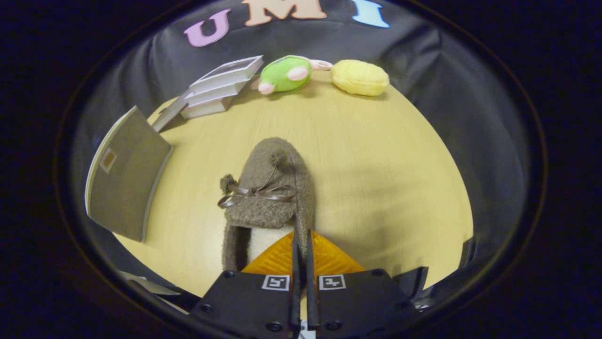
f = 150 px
camera depth of point <265, 109> (meters): 0.330
point <372, 211> distance to camera (meters): 0.204
point <194, 158>/point <342, 267> farther from lens: point <194, 158>
point <328, 194> range from camera (meters): 0.221
point <321, 78> depth (meters): 0.404
range to point <245, 136> (meters): 0.291
